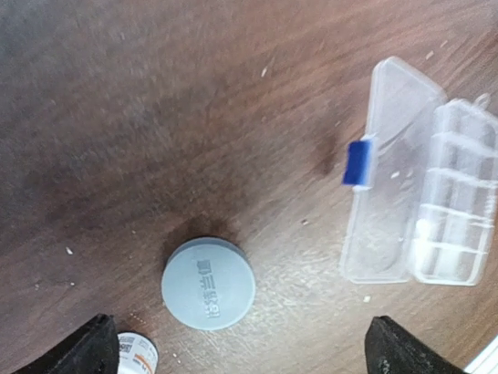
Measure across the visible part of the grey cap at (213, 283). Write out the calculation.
True size ≈ 5.1 cm
Edge pixels: (160, 283), (254, 283)
Size in the image = 254 − 160 = 94 px
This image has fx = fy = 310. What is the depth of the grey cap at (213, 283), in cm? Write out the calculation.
Distance = focal length × true size / size in the image = 310 × 5.1 / 94 = 16.8 cm
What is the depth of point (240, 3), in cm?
17.3
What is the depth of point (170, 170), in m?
0.171
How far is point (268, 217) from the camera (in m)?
0.178
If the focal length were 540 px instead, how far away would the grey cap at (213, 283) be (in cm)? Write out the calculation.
Distance = focal length × true size / size in the image = 540 × 5.1 / 94 = 29.3 cm
